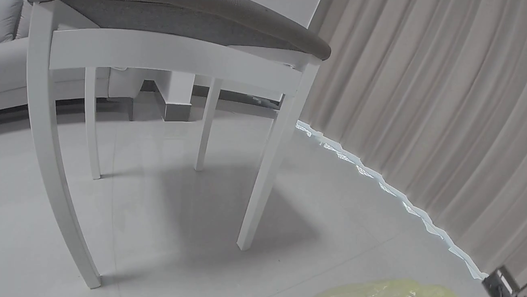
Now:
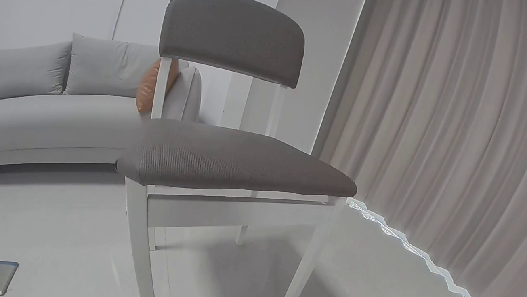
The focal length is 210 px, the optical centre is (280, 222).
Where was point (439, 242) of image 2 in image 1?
[418, 182]
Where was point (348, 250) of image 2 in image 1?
[322, 182]
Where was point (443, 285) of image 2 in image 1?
[421, 225]
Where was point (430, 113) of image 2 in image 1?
[412, 52]
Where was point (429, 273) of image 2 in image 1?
[407, 213]
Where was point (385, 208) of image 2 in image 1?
[360, 149]
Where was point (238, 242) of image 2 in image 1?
[196, 167]
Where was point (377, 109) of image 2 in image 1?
[355, 45]
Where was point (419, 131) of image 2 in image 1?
[399, 68]
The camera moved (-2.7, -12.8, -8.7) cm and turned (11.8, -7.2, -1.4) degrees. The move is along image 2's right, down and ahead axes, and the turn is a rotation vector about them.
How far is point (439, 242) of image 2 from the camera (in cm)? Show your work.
Same point in image 1: (418, 182)
Lens distortion: too large to triangulate
Depth: about 118.3 cm
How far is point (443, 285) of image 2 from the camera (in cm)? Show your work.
Same point in image 1: (421, 225)
Lens distortion: too large to triangulate
Depth: about 105.1 cm
